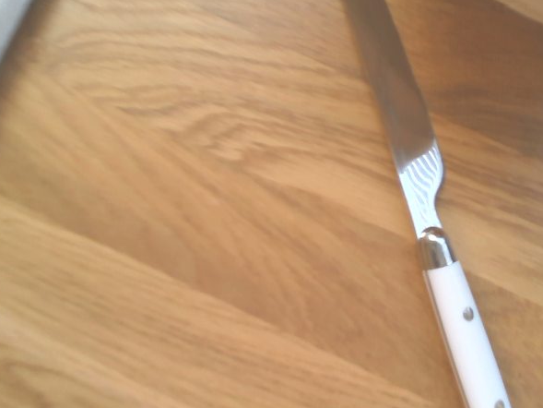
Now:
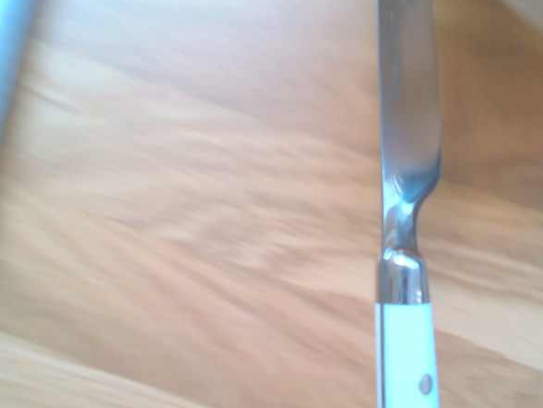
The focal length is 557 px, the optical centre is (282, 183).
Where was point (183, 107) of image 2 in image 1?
[186, 11]
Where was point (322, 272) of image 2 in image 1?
[292, 172]
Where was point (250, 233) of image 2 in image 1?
[233, 131]
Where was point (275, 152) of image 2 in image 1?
[263, 61]
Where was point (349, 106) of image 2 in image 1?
[333, 27]
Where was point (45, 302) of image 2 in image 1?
[44, 172]
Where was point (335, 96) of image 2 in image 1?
[321, 17]
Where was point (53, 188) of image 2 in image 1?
[62, 71]
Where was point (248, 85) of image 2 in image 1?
out of view
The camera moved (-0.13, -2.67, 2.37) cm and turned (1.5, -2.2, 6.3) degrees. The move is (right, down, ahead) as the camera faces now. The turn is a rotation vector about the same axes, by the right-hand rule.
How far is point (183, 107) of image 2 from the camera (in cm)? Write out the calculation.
In image 1: (186, 11)
Lens distortion: small
With the camera's turn undone = (186, 11) rotated by (-1.5, 2.2, -6.3) degrees = (191, 38)
Parallax in y = 38 - 107 = -69 px
Pixels from centre = 38 - 183 = -145 px
Depth = (focal length · move down - pixels from centre · move ahead) / parallax = (557 · (-2.67) - (-145) · 2.37) / (-69) = (-1487.19 - (-343.65)) / (-69) = -1143.54 / (-69) = 16.6 cm
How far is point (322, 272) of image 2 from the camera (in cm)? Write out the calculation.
In image 1: (292, 172)
Lens distortion: small
With the camera's turn undone = (292, 172) rotated by (-1.5, 2.2, -6.3) degrees = (313, 184)
Parallax in y = 184 - 272 = -88 px
Pixels from centre = 184 - 183 = 1 px
Depth = (focal length · move down - pixels from centre · move ahead) / parallax = (557 · (-2.67) - 1 · 2.37) / (-88) = (-1487.19 - 2.37) / (-88) = -1489.56 / (-88) = 16.9 cm
